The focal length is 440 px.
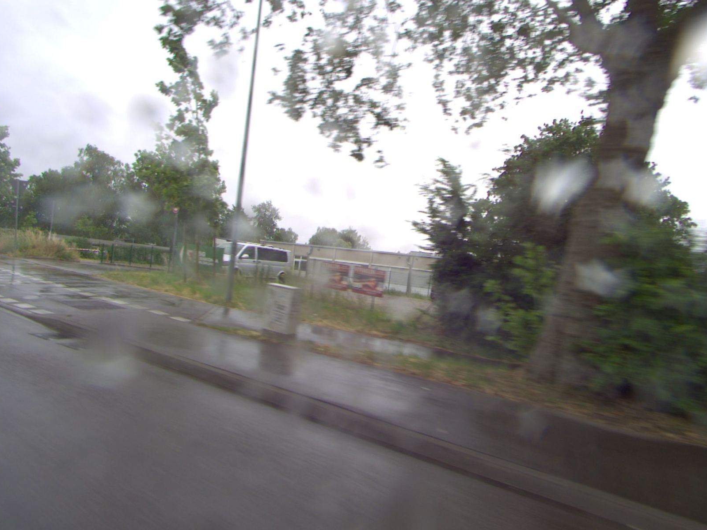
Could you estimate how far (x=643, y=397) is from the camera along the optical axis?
532 centimetres

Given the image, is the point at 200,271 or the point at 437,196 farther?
the point at 200,271

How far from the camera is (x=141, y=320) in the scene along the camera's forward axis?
27.7 ft

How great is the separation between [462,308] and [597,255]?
6.34 meters

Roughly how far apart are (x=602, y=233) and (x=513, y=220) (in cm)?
430

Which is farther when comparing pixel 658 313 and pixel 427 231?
pixel 427 231

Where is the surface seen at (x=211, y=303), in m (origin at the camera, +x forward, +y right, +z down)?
(11.98, -3.83, 1.02)

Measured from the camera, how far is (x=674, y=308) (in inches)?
194

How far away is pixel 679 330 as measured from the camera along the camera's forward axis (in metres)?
4.88

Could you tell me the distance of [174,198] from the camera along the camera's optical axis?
1571 cm

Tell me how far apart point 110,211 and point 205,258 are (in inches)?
2487

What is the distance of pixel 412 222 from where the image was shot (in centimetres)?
1324

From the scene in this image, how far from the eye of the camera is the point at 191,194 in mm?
14661

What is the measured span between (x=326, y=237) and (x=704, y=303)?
246 feet

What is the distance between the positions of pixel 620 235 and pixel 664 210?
33.4 meters

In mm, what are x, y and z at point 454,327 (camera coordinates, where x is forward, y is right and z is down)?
(11889, 2792, 1648)

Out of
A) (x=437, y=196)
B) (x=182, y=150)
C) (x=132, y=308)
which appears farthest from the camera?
(x=182, y=150)

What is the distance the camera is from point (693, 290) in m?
4.92

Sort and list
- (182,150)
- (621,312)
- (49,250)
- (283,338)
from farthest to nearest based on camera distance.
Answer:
(49,250), (182,150), (283,338), (621,312)

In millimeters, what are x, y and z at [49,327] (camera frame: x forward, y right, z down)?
(7377, -5002, 997)

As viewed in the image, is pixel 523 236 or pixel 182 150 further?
pixel 182 150

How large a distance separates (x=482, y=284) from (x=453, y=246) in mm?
1358

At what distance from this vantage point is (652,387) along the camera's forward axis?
516 cm
